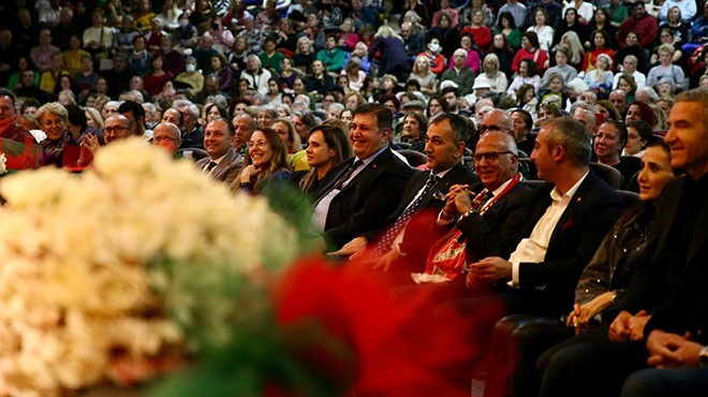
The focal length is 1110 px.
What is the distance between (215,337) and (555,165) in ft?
10.8

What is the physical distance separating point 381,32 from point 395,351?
15697 millimetres

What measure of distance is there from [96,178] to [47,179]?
0.06 m

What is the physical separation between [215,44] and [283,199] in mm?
16500

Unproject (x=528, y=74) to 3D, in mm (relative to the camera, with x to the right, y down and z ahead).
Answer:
(2241, -1592, 14305)

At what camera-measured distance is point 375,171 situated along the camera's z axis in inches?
232

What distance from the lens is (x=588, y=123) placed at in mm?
8086

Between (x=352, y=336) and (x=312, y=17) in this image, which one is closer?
(x=352, y=336)

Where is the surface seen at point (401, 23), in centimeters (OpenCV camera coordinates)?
(78, -285, 1808)

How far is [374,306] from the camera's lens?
1.27 metres

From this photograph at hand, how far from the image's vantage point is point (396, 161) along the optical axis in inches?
235

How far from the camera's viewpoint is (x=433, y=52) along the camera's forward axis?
16531 millimetres

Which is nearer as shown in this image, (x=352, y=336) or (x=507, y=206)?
(x=352, y=336)

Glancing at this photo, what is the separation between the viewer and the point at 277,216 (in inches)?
56.0

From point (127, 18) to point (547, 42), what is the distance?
6516mm

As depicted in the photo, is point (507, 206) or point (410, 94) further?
point (410, 94)

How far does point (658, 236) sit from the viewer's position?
3541 mm

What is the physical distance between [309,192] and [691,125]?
315 centimetres

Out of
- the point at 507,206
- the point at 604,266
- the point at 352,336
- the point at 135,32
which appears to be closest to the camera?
the point at 352,336

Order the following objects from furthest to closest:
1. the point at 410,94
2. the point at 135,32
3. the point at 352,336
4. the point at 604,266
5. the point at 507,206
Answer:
the point at 135,32 > the point at 410,94 > the point at 507,206 > the point at 604,266 > the point at 352,336

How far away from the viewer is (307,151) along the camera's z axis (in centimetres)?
654

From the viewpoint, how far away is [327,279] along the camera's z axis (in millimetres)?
1256

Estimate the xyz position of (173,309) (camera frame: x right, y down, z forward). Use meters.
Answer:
(-0.20, 0.12, 1.21)
